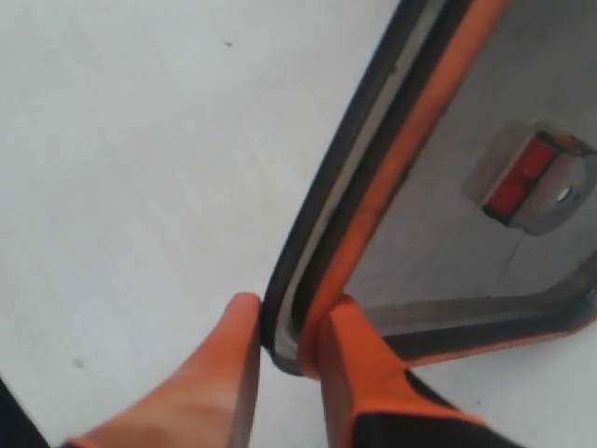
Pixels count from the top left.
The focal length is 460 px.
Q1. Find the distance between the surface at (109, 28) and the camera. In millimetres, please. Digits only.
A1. 206

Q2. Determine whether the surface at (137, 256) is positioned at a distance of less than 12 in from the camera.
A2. Yes

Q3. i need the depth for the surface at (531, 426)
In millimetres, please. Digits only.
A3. 251

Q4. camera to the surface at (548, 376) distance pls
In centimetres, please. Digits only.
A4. 25.0

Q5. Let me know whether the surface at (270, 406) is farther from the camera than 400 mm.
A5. No

